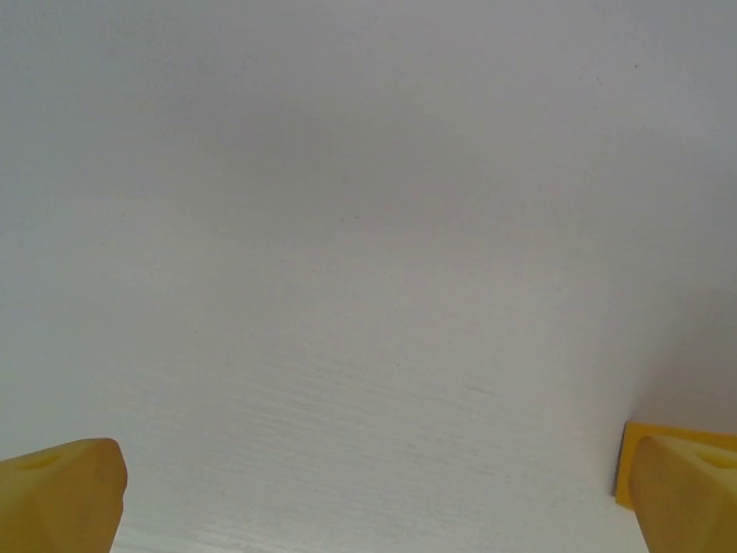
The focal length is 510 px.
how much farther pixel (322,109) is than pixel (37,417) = 0.040 m.
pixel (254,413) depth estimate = 0.215 m.
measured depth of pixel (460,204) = 0.247 m.
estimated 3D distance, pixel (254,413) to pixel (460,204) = 0.137 m.
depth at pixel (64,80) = 0.206 m.
